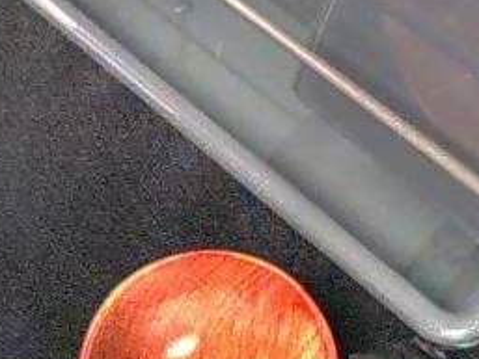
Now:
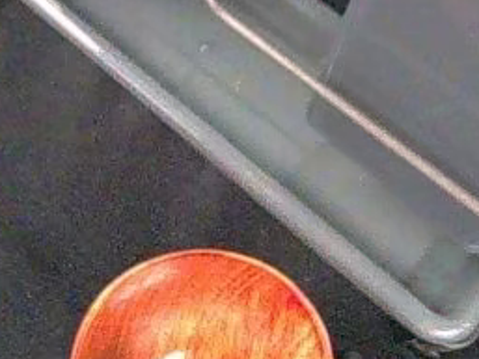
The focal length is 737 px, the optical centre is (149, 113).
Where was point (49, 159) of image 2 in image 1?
[5, 137]
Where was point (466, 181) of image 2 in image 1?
out of view
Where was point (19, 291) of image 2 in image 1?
out of view
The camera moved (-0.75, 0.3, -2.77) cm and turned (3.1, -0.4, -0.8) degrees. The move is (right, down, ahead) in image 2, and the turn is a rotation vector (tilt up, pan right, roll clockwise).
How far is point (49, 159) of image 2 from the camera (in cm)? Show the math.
Match in image 1: (5, 137)
Lens distortion: small
With the camera's turn undone = (5, 137) rotated by (-3.1, 0.4, 0.8) degrees = (9, 175)
Disparity in x = 9 - 49 = -40 px
Pixels from centre = 9 - 149 = -140 px
Depth = (focal length · move right - pixels from centre · move ahead) / disparity = (737 · (-0.75) - (-140) · (-2.77)) / (-40) = (-552.75 - 387.8) / (-40) = -940.55 / (-40) = 23.5 cm
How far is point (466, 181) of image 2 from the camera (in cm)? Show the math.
Match in image 1: out of view, so can't triangulate
Estimated depth ≈ 16.1 cm
